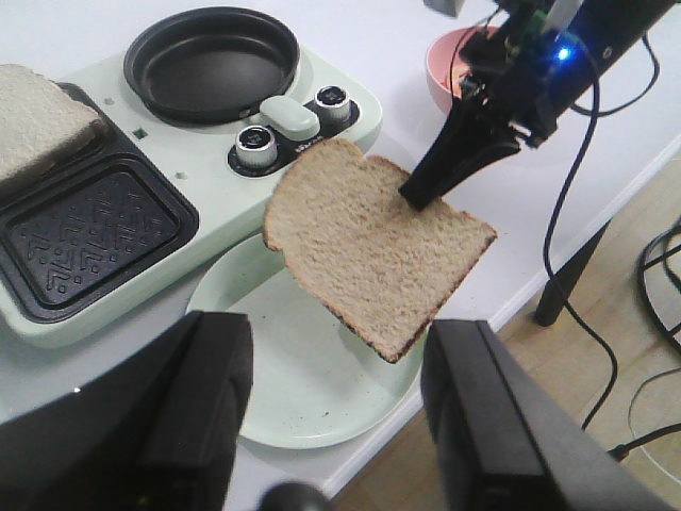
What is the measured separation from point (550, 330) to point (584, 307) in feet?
0.372

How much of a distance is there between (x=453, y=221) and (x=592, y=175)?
0.874 ft

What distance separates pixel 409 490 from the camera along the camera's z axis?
104.9 centimetres

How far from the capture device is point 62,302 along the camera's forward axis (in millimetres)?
366

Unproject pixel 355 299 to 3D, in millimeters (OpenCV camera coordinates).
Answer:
(9, 41, 311)

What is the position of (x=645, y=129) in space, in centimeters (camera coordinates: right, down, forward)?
(32.0, -10.8, 55.3)

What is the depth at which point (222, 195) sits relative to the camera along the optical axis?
0.424m

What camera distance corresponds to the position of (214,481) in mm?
82

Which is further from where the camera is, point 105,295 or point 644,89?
point 644,89

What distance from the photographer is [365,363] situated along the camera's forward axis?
394 millimetres

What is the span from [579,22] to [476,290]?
238mm

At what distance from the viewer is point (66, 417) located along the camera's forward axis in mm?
73

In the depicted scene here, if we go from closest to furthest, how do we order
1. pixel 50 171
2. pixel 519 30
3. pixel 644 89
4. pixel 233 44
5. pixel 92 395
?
1. pixel 92 395
2. pixel 519 30
3. pixel 50 171
4. pixel 233 44
5. pixel 644 89

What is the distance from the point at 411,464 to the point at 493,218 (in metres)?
0.770

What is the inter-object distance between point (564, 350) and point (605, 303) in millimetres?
175

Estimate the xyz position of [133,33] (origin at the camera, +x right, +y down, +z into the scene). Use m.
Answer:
(-0.262, -0.250, 0.664)

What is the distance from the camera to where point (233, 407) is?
98 millimetres

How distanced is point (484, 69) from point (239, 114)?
0.248 metres

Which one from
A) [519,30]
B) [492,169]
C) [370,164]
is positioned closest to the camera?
[519,30]

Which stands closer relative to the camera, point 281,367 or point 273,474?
point 273,474

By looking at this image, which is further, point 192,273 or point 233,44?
point 233,44

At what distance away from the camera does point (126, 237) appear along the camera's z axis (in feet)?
1.316

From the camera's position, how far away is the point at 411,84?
1.978 ft
